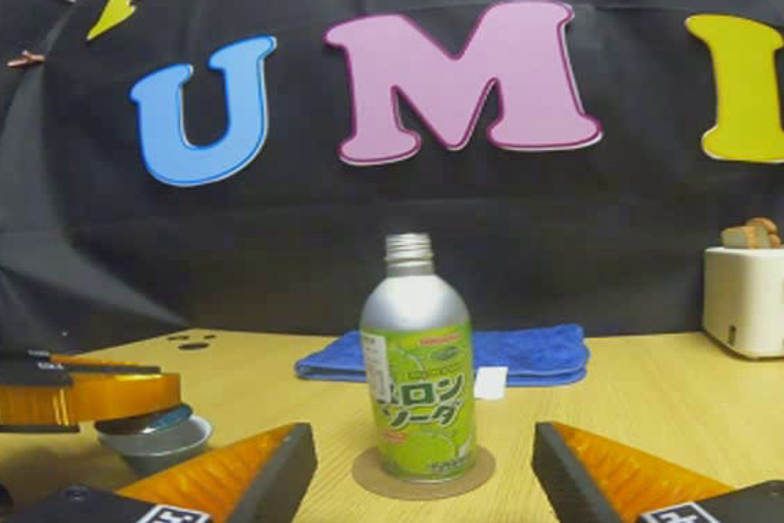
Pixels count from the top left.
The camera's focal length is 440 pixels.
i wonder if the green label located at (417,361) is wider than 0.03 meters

Yep

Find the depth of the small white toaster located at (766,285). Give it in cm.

Approx. 34.9 centimeters

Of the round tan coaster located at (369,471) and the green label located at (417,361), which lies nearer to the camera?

The green label

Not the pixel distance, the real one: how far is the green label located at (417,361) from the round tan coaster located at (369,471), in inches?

Approx. 4.9 inches

